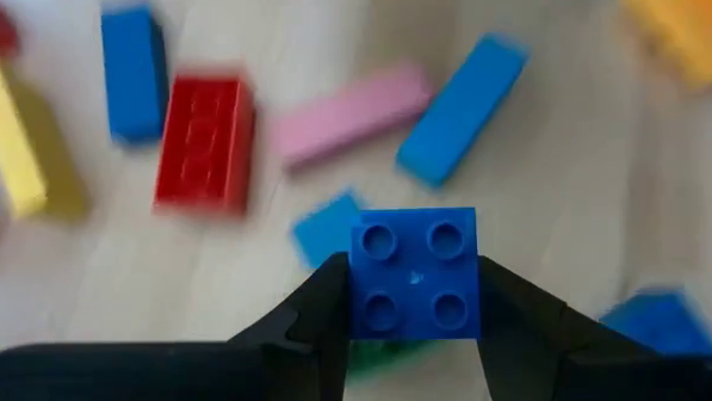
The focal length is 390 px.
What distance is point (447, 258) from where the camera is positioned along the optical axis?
0.298ft

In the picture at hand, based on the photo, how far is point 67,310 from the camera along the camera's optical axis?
0.569ft

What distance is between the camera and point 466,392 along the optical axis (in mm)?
159

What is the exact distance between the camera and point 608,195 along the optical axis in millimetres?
176

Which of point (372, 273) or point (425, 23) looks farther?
point (425, 23)

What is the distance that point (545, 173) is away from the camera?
7.09 inches

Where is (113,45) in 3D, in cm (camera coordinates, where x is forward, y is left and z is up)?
(19.0, 11.8, 7.5)

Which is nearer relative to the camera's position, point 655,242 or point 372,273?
point 372,273

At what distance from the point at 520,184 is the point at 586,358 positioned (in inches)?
5.37

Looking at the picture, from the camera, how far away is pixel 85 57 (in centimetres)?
20.5

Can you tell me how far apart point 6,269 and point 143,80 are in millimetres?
107

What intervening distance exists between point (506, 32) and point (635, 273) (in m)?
0.13

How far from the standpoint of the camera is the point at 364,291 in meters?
0.09

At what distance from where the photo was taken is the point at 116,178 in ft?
0.62

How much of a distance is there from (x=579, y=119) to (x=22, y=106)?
261mm

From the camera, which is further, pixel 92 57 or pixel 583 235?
pixel 92 57

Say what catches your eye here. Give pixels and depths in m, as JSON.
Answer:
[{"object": "small square blue four-stud block", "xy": [414, 273], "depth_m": 0.093}, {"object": "long red brick", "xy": [205, 139], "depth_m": 0.169}]

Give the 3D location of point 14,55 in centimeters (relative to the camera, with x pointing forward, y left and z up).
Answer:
(20.6, 18.0, 7.6)
